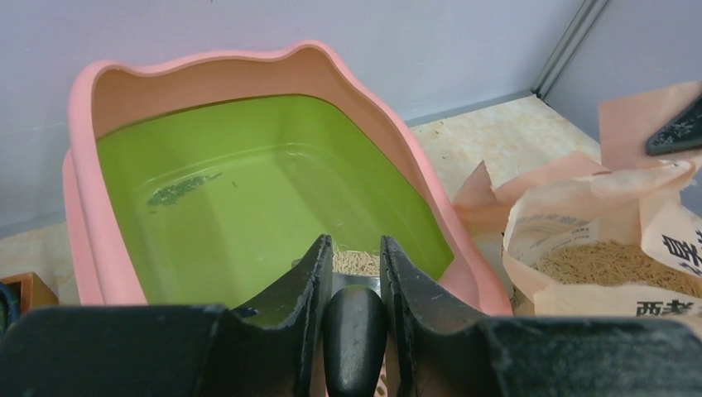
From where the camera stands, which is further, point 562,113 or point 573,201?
point 562,113

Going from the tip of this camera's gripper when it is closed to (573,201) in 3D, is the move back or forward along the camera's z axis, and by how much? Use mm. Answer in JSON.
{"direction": "forward", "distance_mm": 96}

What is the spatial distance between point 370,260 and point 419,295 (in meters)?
0.294

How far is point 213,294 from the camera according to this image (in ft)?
1.087

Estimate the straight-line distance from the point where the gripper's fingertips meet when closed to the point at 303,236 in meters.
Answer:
0.249

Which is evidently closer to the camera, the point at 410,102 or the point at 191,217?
the point at 191,217

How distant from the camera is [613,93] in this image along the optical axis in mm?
654

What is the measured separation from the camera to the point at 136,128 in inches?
13.30

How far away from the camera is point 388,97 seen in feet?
1.738

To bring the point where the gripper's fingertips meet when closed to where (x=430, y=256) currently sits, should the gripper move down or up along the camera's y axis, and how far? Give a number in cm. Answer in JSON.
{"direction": "down", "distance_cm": 3.7}

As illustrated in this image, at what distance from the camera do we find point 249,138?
0.429m

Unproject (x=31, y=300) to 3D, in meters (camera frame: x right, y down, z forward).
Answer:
(-0.238, 0.074, 0.258)

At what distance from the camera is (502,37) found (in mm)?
572

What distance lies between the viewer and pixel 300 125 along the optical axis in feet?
1.453

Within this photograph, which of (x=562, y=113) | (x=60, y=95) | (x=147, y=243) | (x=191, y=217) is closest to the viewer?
(x=60, y=95)

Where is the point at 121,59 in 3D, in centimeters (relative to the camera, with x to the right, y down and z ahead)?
(-20.6, -12.1, 30.9)

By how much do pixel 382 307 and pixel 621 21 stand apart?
753mm

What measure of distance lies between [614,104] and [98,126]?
423mm

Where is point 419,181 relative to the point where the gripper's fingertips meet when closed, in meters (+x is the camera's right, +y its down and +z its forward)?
(0.055, -0.035, 0.169)

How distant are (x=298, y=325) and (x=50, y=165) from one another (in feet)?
1.310

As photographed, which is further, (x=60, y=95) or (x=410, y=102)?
(x=410, y=102)

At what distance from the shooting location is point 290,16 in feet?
1.188

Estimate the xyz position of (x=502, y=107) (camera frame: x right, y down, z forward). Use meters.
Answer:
(0.267, -0.168, 0.651)

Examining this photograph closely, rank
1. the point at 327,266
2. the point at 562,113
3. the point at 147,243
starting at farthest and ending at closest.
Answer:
1. the point at 562,113
2. the point at 147,243
3. the point at 327,266

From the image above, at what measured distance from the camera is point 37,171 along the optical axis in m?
0.340

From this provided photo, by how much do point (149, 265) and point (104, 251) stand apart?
0.474ft

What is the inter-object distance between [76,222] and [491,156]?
0.510m
